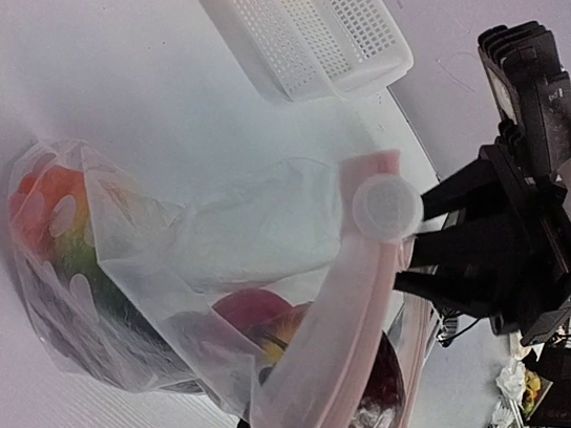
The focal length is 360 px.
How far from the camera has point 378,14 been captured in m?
0.529

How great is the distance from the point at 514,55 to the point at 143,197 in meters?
0.338

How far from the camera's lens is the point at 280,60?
442 mm

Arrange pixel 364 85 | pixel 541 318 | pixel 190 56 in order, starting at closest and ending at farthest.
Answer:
pixel 541 318, pixel 190 56, pixel 364 85

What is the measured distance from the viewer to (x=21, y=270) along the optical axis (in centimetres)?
26.6

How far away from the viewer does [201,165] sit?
1.296 feet

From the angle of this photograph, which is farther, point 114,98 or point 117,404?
point 114,98

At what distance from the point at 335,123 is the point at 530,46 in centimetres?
45.1

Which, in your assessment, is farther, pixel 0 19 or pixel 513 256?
pixel 0 19

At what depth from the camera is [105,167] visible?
0.325 meters

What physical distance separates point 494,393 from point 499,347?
12.5 centimetres

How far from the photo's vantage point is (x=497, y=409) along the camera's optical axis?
741 millimetres

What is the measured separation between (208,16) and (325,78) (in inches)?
7.71

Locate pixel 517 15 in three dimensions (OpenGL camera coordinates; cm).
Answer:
(40.0, 33.4, -45.5)

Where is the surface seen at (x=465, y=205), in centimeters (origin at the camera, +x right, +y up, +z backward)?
(9.2, 0.4, -16.8)

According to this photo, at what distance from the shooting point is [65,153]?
296mm

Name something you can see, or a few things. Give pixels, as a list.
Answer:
- zipper strip [316, 372]
- round white disc [387, 209]

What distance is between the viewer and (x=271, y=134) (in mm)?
464
